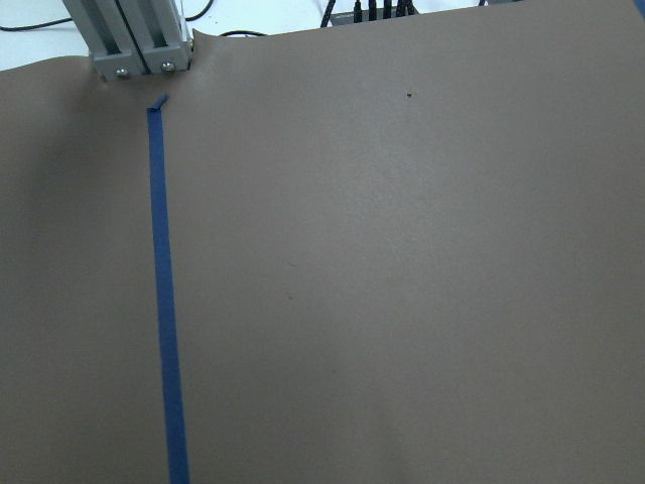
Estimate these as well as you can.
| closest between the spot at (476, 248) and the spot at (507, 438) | the spot at (507, 438) |
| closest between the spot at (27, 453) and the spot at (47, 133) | the spot at (27, 453) |
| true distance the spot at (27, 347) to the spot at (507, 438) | 274 mm |
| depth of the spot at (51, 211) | 304 mm |
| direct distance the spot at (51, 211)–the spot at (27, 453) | 146 mm |
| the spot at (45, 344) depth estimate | 269 mm |
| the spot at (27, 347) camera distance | 268 mm |
